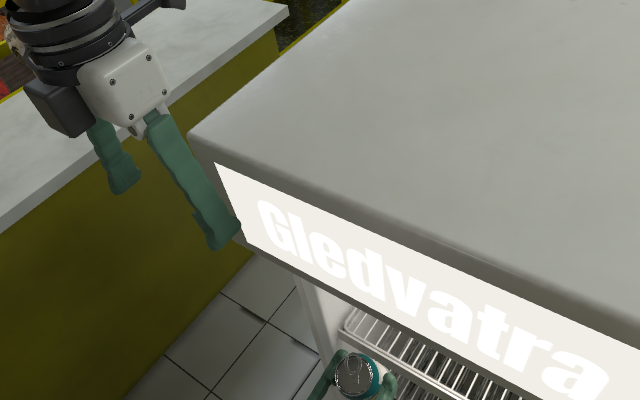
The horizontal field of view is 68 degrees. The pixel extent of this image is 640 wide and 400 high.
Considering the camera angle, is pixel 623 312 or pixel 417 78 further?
pixel 417 78

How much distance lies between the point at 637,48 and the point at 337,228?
0.944 feet

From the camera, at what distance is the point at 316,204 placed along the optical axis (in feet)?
1.121

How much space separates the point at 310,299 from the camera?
2.142 ft

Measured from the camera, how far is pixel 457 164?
32.4 centimetres

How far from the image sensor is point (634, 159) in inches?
11.99

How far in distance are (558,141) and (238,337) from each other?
1833mm

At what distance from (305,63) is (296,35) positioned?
2.895 meters

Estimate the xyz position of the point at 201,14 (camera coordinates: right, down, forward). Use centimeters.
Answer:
(-45.9, -71.8, 182.4)

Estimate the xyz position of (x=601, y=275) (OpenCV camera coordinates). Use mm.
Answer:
(151, 41, 253)

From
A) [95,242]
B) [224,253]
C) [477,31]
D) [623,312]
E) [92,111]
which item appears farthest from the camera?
[224,253]

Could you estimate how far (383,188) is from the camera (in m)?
0.319

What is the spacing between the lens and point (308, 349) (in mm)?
1894

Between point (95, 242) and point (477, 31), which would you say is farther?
point (95, 242)

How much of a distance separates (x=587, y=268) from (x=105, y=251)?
1.550 m

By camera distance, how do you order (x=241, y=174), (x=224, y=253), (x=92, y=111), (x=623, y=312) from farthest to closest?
1. (x=224, y=253)
2. (x=241, y=174)
3. (x=92, y=111)
4. (x=623, y=312)

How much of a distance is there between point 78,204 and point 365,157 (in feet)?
4.281

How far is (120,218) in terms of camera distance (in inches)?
61.00

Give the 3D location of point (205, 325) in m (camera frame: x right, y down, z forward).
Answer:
(-0.495, 0.543, 2.037)

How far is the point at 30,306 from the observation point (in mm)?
1395

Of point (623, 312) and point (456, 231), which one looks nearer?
point (623, 312)

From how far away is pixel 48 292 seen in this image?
1.428m

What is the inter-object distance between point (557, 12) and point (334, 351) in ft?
1.842
